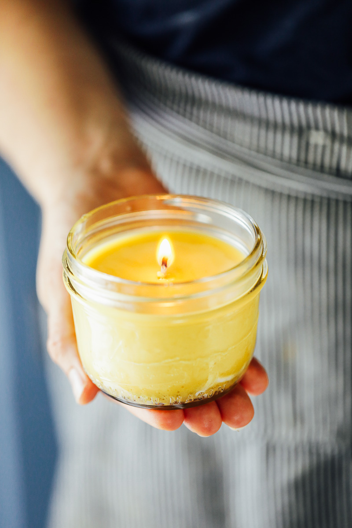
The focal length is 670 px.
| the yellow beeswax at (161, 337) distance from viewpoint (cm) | 25.9 |
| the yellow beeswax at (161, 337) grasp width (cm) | 7.4 |
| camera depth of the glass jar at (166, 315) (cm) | 25.5 |
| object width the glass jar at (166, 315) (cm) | 8.6 |
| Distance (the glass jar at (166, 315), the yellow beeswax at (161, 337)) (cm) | 1.0 |
